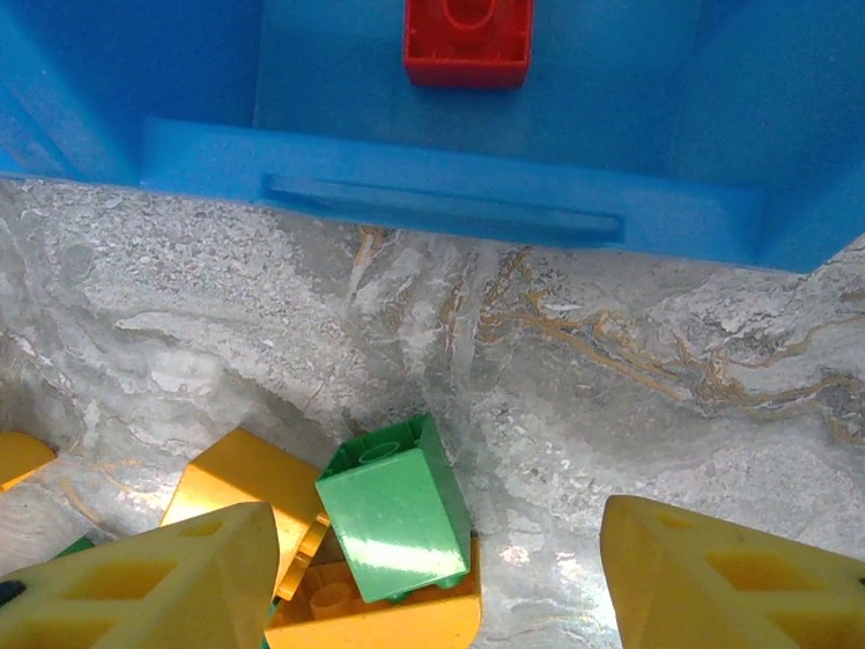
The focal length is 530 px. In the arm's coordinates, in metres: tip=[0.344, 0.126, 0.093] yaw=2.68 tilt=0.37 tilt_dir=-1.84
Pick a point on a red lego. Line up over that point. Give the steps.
Red lego: at (464, 43)
Spot straight below the gripper: (455, 415)
Gap right in the image ~ 0.005 m
Gap up in the image ~ 0.104 m
Image right, in the arm's axes = (cos(yaw), sin(yaw)) = (cos(2.68), sin(2.68)) = (-0.895, 0.445)
Image up, in the arm's axes = (-sin(yaw), cos(yaw)) = (-0.445, -0.895)
Move = gap right * image right + gap up * image up = 0.005 * (-0.895, 0.445) + 0.104 * (-0.445, -0.895) = (-0.051, -0.091) m
New position = tip + move = (0.344, 0.126) + (-0.051, -0.091) = (0.293, 0.035) m
Length of the move = sqrt((-0.051)**2 + (-0.091)**2) = 0.104 m
Lined up before the move (within 0.02 m)? 0.104 >= 0.02, so no
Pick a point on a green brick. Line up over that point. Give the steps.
Green brick: at (388, 490)
Spot straight below the gripper: (455, 415)
Gap right in the image ~ -0.017 m
Gap up in the image ~ -0.012 m
Image right, in the arm's axes = (cos(yaw), sin(yaw)) = (cos(2.68), sin(2.68)) = (-0.895, 0.445)
Image up, in the arm's axes = (-sin(yaw), cos(yaw)) = (-0.445, -0.895)
Move = gap right * image right + gap up * image up = -0.017 * (-0.895, 0.445) + (-0.012) * (-0.445, -0.895) = (0.021, 0.003) m
New position = tip + move = (0.344, 0.126) + (0.021, 0.003) = (0.365, 0.129) m
Length of the move = sqrt(0.021**2 + 0.003**2) = 0.021 m
Lined up before the move (within 0.02 m)? 0.021 >= 0.02, so no
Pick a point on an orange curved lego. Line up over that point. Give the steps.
Orange curved lego: at (25, 453)
Spot straight below the gripper: (455, 415)
Gap right in the image ~ -0.144 m
Gap up in the image ~ -0.011 m
Image right, in the arm's axes = (cos(yaw), sin(yaw)) = (cos(2.68), sin(2.68)) = (-0.895, 0.445)
Image up, in the arm's axes = (-sin(yaw), cos(yaw)) = (-0.445, -0.895)
Move = gap right * image right + gap up * image up = -0.144 * (-0.895, 0.445) + (-0.011) * (-0.445, -0.895) = (0.134, -0.054) m
New position = tip + move = (0.344, 0.126) + (0.134, -0.054) = (0.478, 0.072) m
Length of the move = sqrt(0.134**2 + (-0.054)**2) = 0.144 m
Lined up before the move (within 0.02 m)? 0.144 >= 0.02, so no
